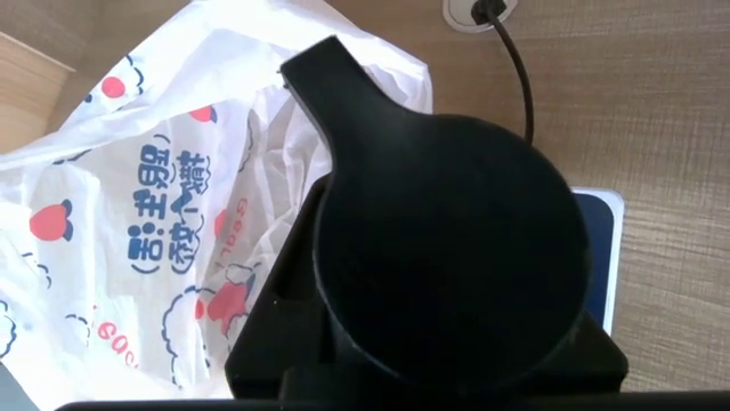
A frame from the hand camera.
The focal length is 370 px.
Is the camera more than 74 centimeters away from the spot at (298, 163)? No
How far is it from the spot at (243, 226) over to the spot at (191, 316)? Around 8.5 centimeters
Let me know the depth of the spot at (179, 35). Around 24.0 centimeters
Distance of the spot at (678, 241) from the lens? Around 19.7 centimeters
